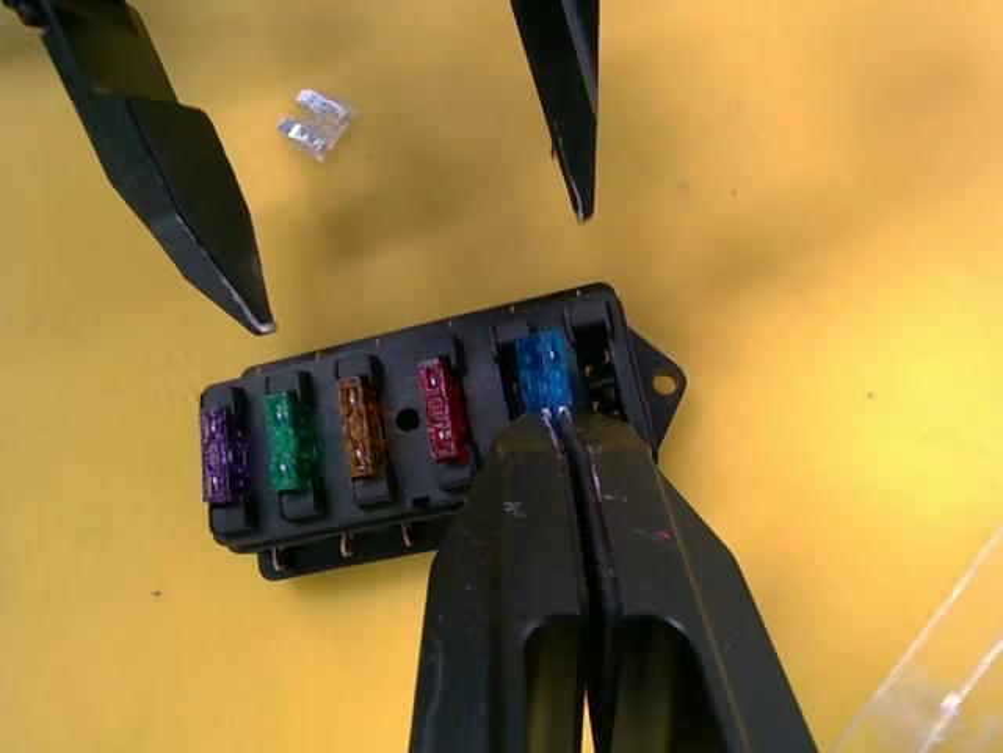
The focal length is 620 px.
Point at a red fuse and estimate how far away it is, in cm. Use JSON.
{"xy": [441, 385], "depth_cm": 11.9}
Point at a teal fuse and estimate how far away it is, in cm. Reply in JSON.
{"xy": [293, 469], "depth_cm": 11.8}
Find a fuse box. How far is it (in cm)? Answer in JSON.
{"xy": [342, 451], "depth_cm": 12.4}
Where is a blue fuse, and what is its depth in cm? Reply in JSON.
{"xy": [541, 353], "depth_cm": 11.7}
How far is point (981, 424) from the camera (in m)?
0.13
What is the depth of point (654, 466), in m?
0.08
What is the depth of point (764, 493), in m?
0.13
